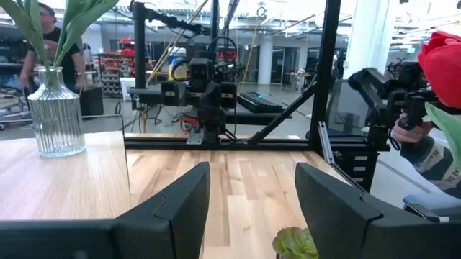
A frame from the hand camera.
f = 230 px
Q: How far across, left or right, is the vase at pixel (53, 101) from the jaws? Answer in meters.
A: 0.258 meters to the left
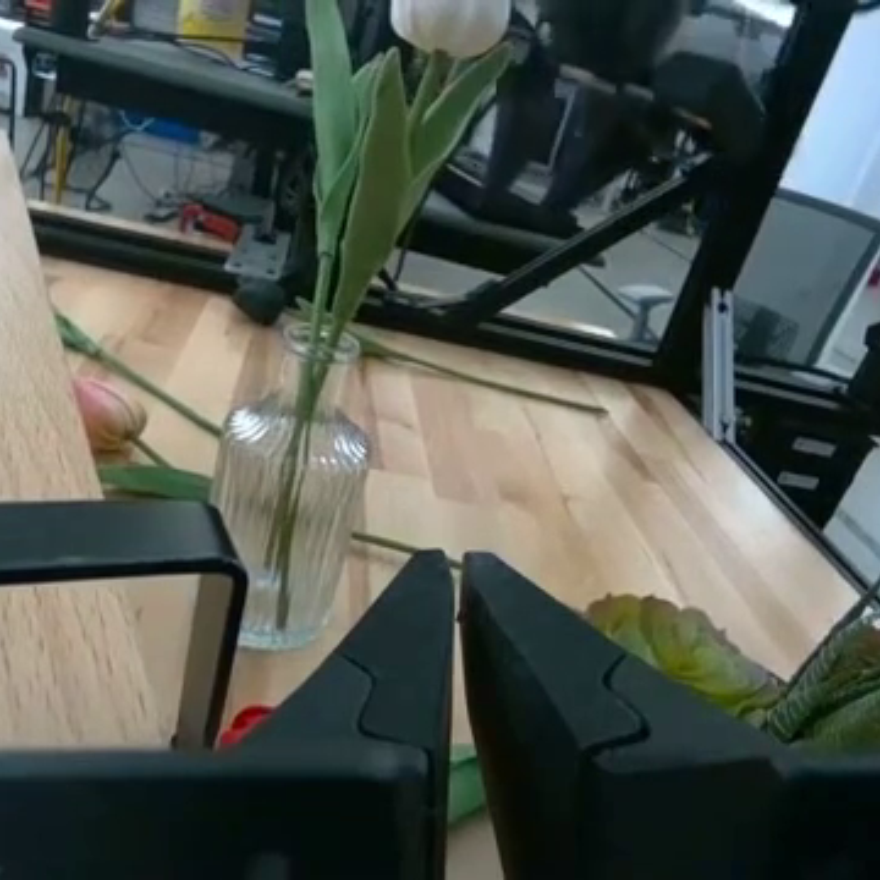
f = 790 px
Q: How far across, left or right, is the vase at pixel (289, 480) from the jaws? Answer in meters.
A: 0.050 meters to the left
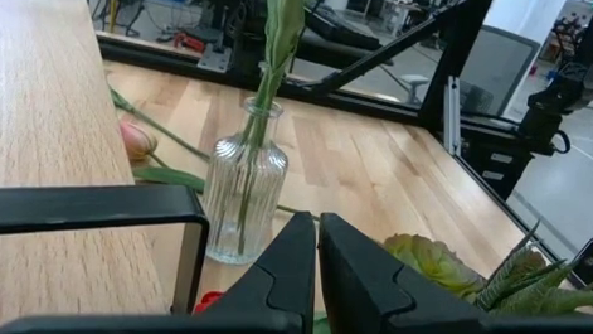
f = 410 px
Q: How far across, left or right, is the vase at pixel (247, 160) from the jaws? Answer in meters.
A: 0.036 meters to the left
